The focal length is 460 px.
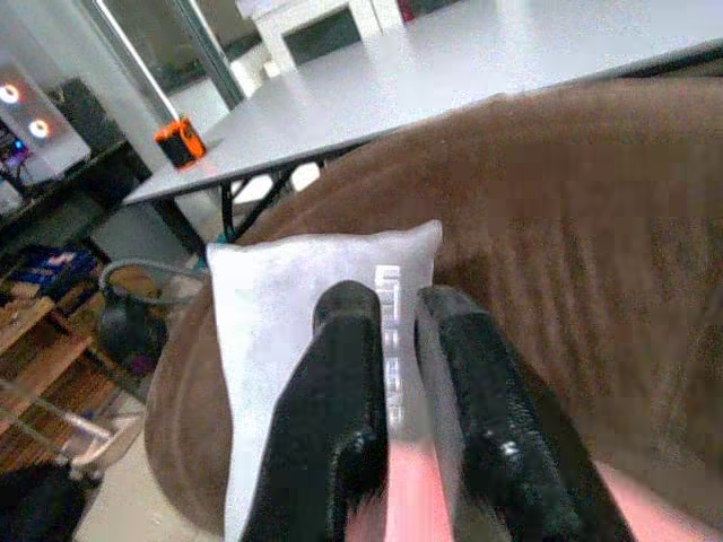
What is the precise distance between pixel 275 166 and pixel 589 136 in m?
0.455

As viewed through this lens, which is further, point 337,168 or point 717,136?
point 337,168

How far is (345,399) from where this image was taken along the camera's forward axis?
0.061m

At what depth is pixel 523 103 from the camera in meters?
0.474

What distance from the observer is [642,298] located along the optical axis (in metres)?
0.406

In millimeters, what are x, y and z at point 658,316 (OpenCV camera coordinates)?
(263, 44, 403)

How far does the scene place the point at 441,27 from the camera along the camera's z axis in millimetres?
900

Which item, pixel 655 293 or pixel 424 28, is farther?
pixel 424 28

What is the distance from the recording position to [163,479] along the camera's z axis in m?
0.541

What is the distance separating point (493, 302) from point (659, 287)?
0.151 metres

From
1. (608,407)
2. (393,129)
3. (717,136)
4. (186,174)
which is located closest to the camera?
(717,136)

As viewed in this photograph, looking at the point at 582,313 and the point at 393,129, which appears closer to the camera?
the point at 582,313

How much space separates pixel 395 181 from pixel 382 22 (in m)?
0.777

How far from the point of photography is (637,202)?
392 mm

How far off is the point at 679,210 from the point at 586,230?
7.3cm

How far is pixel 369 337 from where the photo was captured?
7.3 cm

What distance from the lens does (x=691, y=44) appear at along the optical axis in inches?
17.39

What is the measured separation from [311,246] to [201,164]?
0.551 meters

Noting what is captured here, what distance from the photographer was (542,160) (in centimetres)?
43.7

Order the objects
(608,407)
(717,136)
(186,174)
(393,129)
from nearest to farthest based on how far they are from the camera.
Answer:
(717,136) < (608,407) < (393,129) < (186,174)

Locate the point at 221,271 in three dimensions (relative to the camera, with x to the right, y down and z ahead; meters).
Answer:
(-0.146, 0.005, 0.473)

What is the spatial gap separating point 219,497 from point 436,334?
0.531 meters

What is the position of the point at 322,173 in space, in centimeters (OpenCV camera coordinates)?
(-5.2, -12.2, 59.4)
